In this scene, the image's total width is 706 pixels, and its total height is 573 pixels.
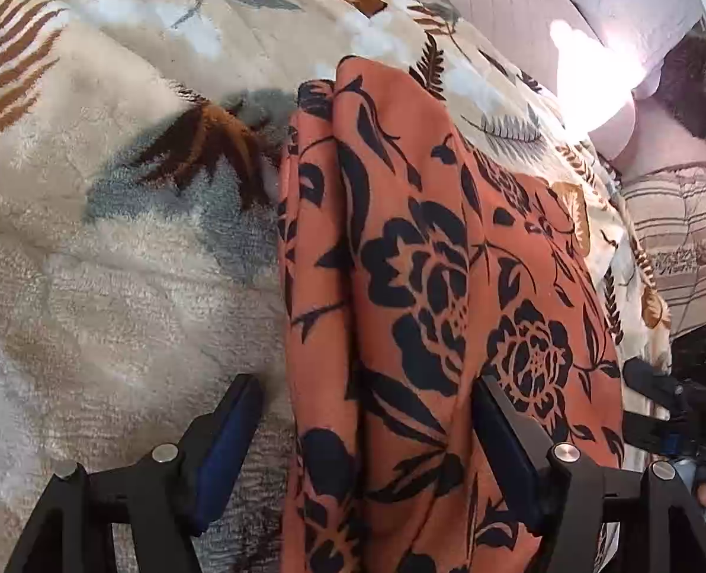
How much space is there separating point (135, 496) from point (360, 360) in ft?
0.22

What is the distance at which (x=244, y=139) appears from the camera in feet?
0.45

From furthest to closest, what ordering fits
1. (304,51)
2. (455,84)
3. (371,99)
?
(455,84) > (304,51) > (371,99)

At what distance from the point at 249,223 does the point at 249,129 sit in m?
0.04

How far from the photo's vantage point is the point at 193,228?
120mm

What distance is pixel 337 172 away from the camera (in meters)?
0.11

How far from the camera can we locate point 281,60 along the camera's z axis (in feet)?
0.60

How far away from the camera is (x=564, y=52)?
457 millimetres

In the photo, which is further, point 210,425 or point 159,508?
point 210,425

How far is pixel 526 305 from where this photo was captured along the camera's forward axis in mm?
147

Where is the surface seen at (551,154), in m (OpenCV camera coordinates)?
(0.280, -0.187, 0.437)

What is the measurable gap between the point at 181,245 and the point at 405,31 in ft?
1.03

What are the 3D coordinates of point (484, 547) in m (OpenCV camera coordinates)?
(0.044, 0.089, 0.095)

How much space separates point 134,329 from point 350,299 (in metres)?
0.07

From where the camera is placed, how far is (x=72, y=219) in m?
0.09

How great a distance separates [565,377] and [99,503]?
0.19 m

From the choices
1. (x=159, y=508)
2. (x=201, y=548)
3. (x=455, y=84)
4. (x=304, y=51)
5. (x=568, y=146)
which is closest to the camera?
(x=159, y=508)

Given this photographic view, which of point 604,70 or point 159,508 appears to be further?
point 604,70

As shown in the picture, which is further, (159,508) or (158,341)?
(158,341)

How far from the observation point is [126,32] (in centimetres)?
12.1

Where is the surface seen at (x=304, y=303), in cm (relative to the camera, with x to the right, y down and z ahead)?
(-1.3, 0.5, 9.8)

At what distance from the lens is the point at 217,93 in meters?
0.15

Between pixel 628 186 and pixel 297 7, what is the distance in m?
0.85
